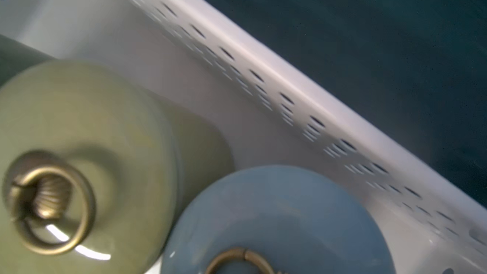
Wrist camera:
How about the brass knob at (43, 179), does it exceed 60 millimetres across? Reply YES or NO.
NO.
